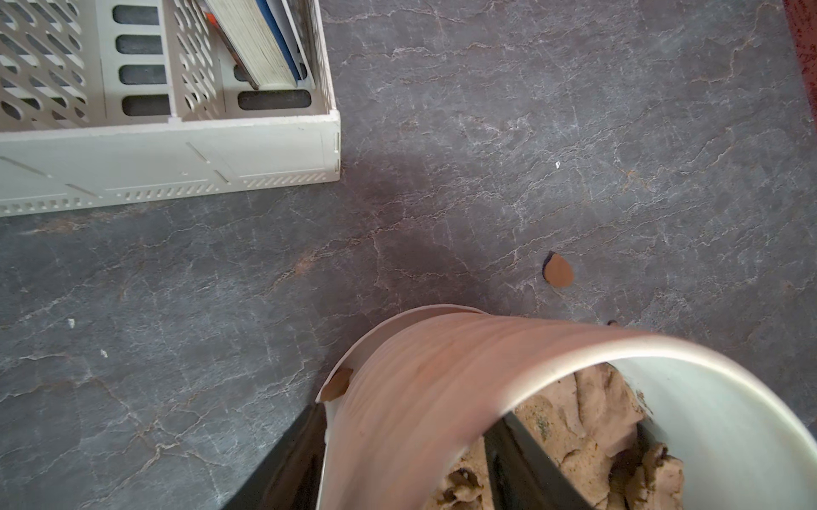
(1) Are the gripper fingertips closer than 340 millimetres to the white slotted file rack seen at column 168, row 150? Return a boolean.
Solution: True
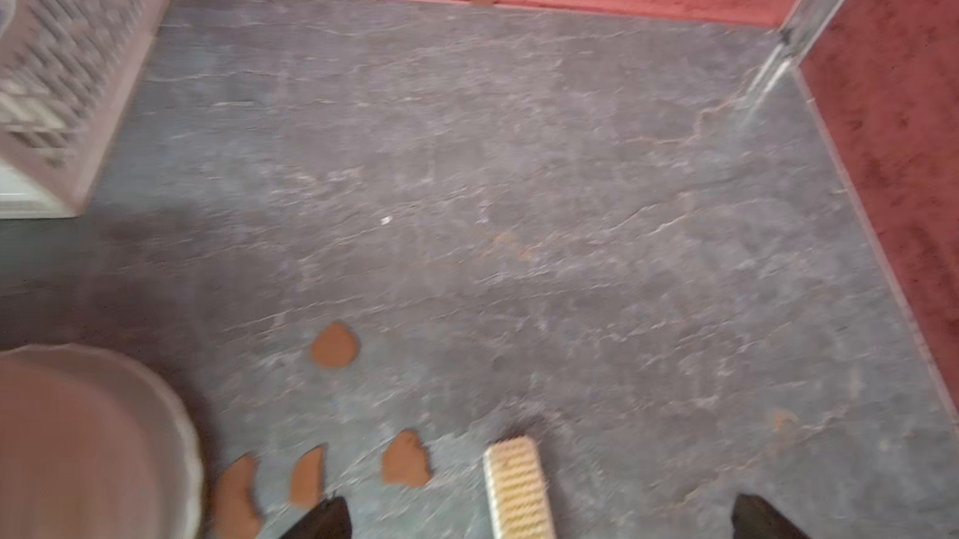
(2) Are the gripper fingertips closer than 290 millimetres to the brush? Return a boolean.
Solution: True
